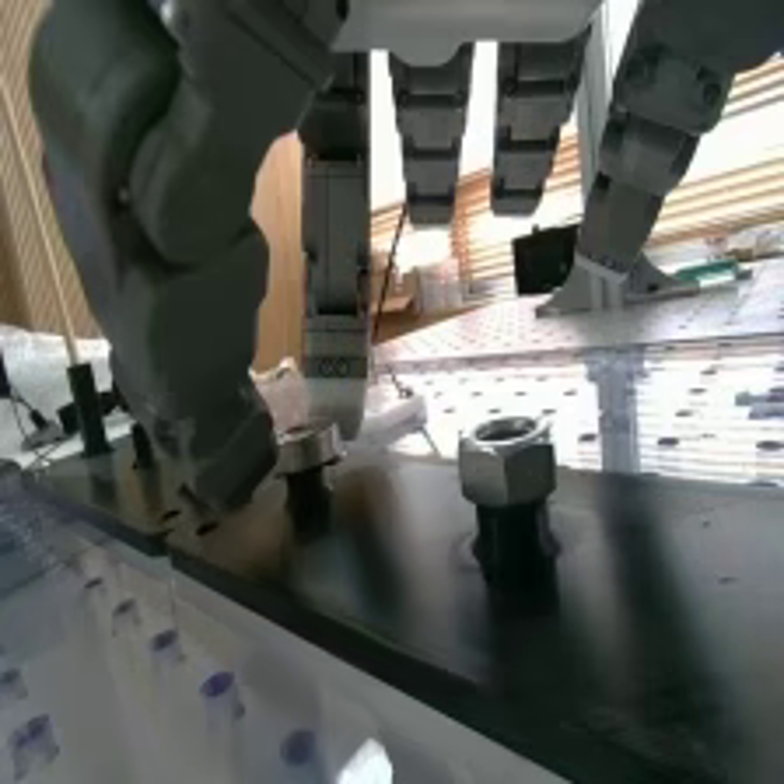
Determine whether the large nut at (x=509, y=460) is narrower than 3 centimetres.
yes
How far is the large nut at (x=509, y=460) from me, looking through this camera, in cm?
8.8 centimetres
